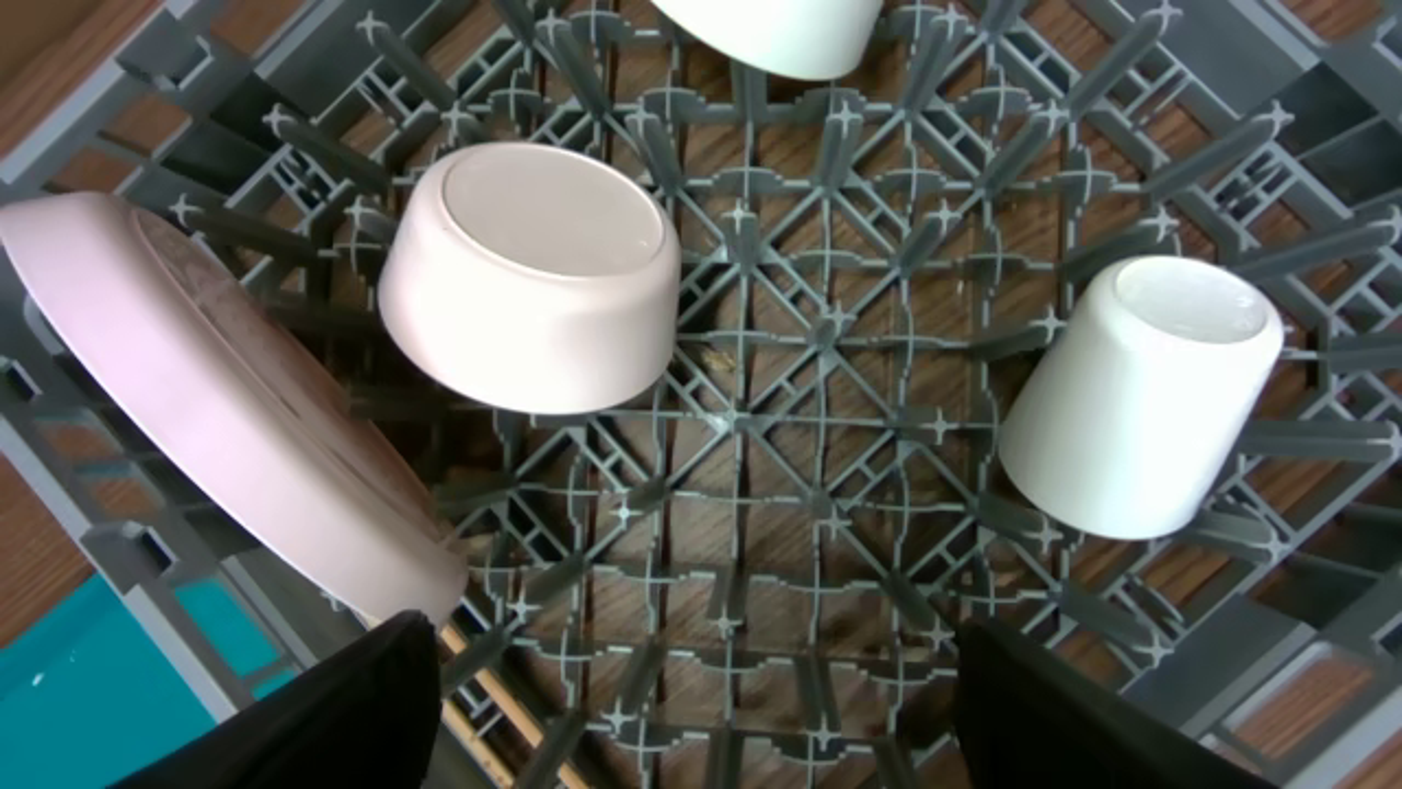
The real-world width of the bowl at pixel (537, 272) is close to 10.3cm.
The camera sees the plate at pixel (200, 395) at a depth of 16.5cm.
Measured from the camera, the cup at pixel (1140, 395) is 22.8cm away.
